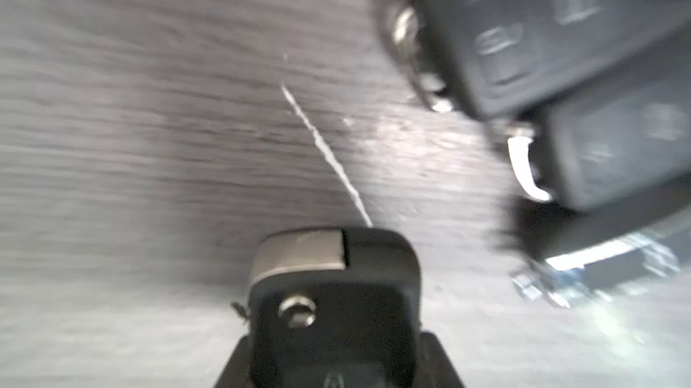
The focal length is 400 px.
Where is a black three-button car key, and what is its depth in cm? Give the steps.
Pixel: (336, 281)
Edge pixels: (252, 345), (415, 345)
Span in pixels = 415 - 252 = 163 px
Real span ≈ 3.1 cm
Distance from the camera = focal length * real span / span in pixels = 400 * 3.1 / 163 = 7.6 cm
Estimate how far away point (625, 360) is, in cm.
14.5
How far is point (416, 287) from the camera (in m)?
0.074
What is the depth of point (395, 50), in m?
0.086
